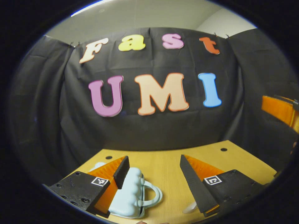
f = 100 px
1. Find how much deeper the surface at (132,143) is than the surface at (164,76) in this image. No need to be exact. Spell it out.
ninety-seven millimetres
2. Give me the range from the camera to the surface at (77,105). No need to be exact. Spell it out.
six hundred eighty-seven millimetres
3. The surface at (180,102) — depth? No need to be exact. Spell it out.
six hundred thirty-three millimetres
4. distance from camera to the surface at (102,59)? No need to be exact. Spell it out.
six hundred seventeen millimetres
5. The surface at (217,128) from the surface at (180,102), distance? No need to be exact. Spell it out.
three hundred ninety-seven millimetres
